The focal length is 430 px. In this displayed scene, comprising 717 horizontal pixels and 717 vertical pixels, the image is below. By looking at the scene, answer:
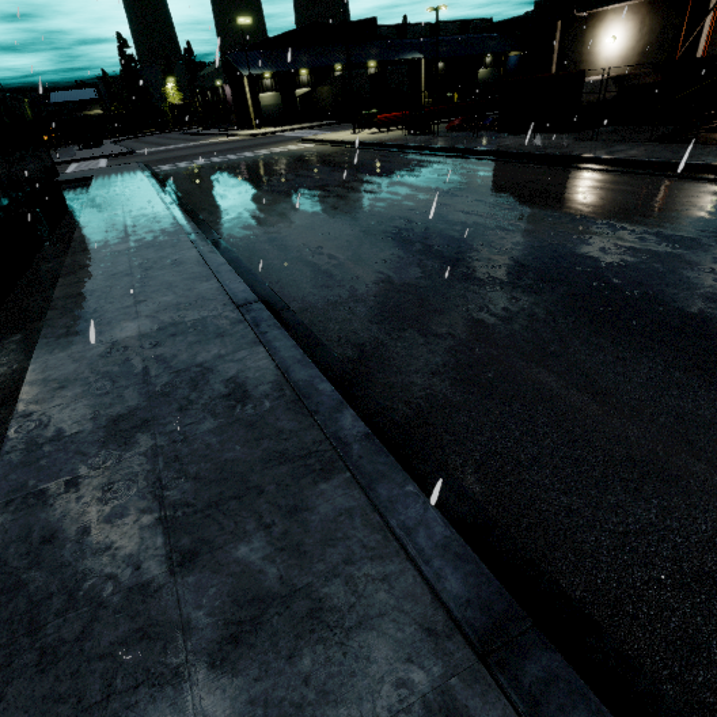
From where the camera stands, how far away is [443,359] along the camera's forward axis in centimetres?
480

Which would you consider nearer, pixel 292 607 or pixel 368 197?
pixel 292 607

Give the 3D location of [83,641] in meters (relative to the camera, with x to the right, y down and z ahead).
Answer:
(-1.45, 1.49, 2.18)

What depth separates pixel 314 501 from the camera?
9.40 ft

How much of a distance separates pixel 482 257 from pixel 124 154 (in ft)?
151

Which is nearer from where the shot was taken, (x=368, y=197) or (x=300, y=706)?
(x=300, y=706)

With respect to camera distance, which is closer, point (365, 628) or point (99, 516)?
point (365, 628)

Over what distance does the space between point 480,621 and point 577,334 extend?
12.4 feet

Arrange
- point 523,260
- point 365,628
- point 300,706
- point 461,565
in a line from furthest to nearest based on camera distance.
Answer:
point 523,260, point 461,565, point 365,628, point 300,706

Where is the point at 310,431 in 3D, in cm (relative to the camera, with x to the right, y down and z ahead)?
(-40, 60, 352)

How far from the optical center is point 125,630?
221 cm

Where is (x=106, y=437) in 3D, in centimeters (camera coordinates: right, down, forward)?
(-219, 69, 369)

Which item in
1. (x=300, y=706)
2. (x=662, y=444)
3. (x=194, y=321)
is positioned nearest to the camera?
(x=300, y=706)

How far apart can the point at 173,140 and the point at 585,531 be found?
68.7m

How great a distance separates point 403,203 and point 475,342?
7.83m

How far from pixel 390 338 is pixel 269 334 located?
4.75ft

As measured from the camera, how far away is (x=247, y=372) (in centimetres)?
442

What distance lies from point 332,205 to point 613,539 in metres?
11.4

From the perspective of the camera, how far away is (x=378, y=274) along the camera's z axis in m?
7.30

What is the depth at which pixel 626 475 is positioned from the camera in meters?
3.16

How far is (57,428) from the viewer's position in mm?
3884

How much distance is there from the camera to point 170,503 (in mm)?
2972

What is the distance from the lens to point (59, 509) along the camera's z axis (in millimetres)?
3010
